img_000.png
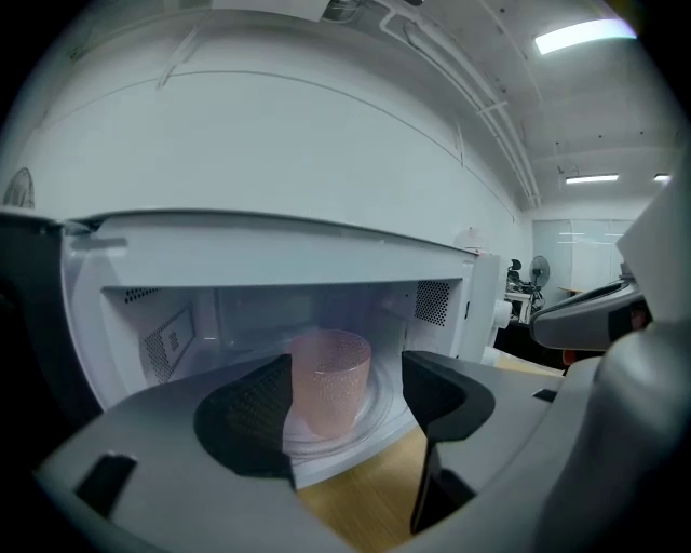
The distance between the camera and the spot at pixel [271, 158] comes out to 0.613m.
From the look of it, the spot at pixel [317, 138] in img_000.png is 0.693m from the camera.
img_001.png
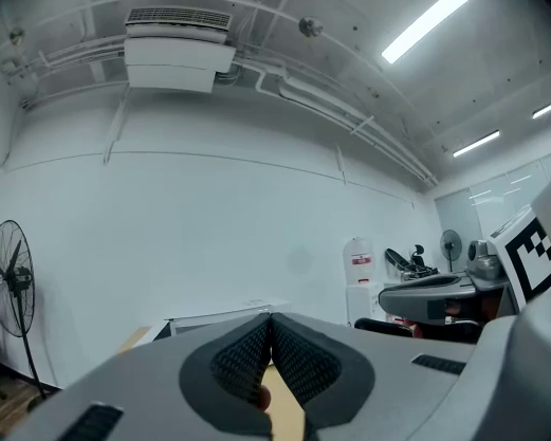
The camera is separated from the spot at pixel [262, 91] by 1.318m.
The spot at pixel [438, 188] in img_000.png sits 1.137m from the camera.
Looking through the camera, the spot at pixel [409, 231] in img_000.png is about 1.014m away.
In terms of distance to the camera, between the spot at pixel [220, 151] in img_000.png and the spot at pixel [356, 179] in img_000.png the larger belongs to the spot at pixel [356, 179] in img_000.png.
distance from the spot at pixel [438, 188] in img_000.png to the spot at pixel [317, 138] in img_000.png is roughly 1.004m
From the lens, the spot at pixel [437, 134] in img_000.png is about 1.126m away.
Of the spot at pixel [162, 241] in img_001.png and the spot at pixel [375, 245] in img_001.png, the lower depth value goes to the spot at pixel [162, 241] in img_001.png.
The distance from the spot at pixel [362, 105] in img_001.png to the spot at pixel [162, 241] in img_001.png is 2.696m.
